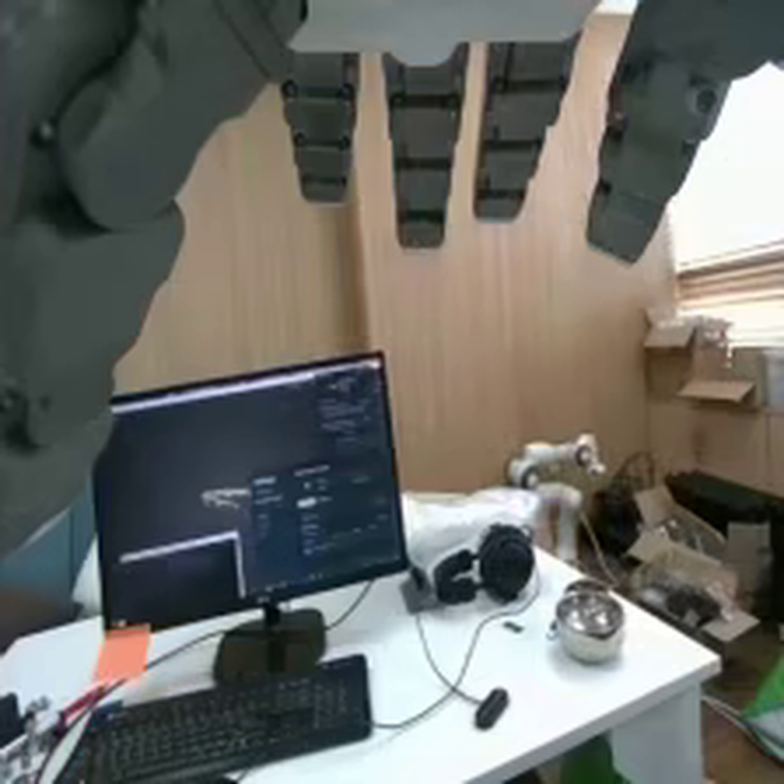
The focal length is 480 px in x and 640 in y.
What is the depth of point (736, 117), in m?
2.845
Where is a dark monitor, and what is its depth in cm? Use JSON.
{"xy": [225, 495], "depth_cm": 87.6}
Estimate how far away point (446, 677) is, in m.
0.772
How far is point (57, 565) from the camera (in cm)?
208.5
